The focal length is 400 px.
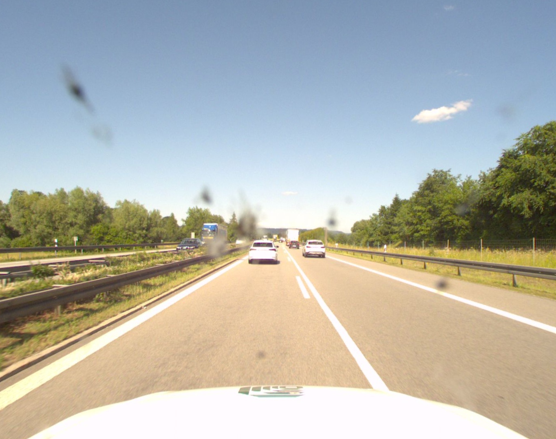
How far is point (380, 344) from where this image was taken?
18.4 ft

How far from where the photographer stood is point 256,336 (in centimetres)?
601

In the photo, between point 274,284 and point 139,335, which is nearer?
point 139,335

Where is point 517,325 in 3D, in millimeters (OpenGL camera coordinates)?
(4181, -1838, -7013)

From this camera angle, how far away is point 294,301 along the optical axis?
9378mm

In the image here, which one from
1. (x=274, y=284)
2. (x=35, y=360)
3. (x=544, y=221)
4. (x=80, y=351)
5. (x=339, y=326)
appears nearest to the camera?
(x=35, y=360)

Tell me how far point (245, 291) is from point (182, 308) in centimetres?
313

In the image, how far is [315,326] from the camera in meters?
6.72

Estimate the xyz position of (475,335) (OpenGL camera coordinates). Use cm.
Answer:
(304, -179, -617)

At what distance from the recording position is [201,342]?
574 centimetres

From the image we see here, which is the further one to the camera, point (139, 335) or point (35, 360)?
point (139, 335)

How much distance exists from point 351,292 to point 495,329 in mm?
4730

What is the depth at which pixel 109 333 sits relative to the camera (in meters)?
6.23

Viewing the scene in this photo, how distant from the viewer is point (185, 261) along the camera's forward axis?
15.1 m

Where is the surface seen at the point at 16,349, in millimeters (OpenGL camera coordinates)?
(-3366, -1648, -4897)

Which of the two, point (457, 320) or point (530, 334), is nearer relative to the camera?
point (530, 334)

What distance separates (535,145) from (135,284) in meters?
55.1

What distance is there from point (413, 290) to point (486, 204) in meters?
56.2

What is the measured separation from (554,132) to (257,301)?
51954 mm

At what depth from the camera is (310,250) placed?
3291 centimetres

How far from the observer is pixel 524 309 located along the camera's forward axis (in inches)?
338

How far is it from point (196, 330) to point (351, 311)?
3.28 metres

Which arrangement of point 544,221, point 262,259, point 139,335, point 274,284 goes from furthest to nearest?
point 544,221 → point 262,259 → point 274,284 → point 139,335
